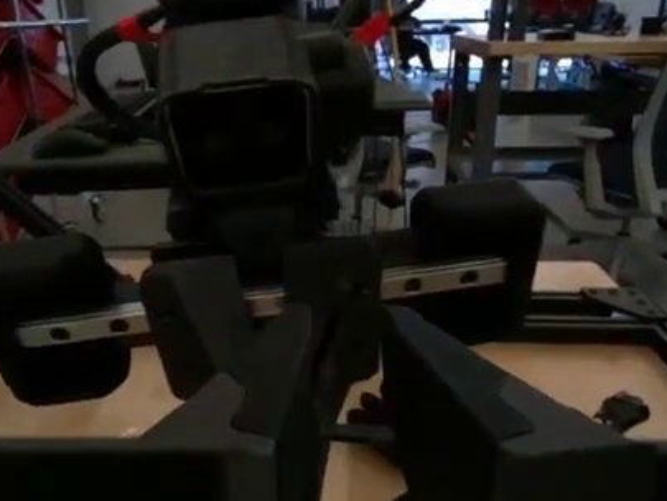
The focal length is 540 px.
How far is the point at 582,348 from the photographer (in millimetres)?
547

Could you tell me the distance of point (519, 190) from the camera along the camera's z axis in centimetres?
18.1

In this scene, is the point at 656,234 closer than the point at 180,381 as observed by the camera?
No

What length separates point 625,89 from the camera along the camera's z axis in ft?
7.66

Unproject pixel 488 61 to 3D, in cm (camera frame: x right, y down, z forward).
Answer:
(59.0, -72.5, 207.2)

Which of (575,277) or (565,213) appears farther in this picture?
(565,213)

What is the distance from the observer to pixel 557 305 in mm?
589

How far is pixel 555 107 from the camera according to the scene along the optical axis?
8.384ft

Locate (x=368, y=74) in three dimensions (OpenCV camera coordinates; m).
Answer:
(0.011, -0.057, 0.173)

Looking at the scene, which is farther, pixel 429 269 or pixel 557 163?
pixel 557 163

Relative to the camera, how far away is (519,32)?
2087 millimetres

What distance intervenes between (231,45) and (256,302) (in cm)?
8.1

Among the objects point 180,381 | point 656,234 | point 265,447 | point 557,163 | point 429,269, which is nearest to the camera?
point 265,447

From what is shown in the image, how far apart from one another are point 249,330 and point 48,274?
66mm

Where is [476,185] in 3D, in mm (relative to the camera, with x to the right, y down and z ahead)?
(48, -22, 185)

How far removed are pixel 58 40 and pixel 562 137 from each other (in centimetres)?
243.1

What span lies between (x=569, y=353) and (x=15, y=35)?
2.37m

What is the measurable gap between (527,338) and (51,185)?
744mm

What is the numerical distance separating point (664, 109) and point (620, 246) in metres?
0.64

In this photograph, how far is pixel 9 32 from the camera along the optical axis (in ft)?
6.57

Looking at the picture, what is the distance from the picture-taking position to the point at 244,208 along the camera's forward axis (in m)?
0.18

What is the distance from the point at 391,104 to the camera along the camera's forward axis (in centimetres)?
88.4

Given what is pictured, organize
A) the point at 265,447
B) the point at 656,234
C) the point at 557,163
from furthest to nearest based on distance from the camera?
the point at 656,234
the point at 557,163
the point at 265,447
